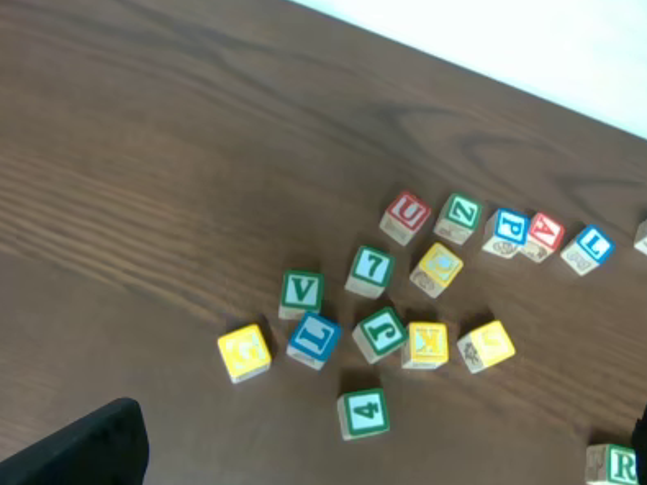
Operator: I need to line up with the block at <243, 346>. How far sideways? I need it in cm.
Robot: 10 centimetres left
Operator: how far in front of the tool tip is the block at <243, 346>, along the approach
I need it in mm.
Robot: 238 millimetres
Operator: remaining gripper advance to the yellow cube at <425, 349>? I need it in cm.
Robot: 26 centimetres
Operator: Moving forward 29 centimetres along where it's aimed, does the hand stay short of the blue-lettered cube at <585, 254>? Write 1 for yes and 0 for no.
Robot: 1
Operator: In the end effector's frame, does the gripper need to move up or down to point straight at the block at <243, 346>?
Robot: Down
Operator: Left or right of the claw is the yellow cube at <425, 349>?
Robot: Right
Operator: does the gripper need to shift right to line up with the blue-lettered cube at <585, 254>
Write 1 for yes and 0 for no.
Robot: 1
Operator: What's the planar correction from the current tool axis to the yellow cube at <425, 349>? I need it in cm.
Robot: 3 centimetres right; 18 centimetres down
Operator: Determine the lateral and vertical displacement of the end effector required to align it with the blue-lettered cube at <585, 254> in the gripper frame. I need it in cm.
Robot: 18 centimetres right; 15 centimetres down
